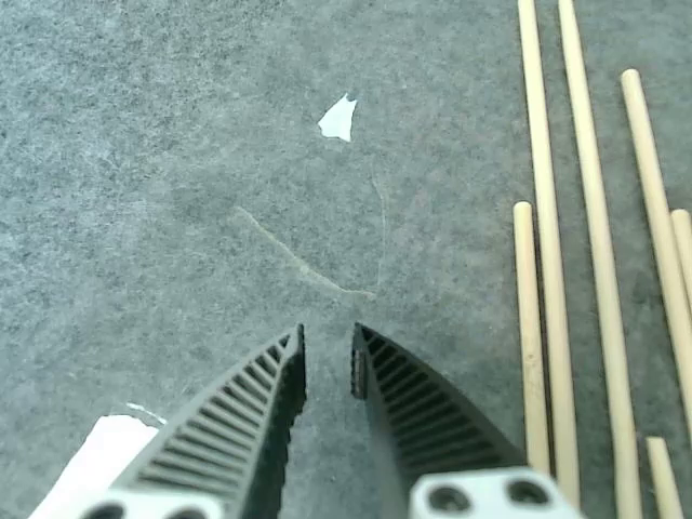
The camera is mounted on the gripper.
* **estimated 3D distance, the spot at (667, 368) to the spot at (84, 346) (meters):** 0.184
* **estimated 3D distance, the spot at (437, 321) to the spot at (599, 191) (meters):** 0.070
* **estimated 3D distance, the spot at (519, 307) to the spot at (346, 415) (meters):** 0.064
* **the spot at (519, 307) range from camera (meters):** 0.155
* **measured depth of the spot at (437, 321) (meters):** 0.157
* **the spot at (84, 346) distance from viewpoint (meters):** 0.159
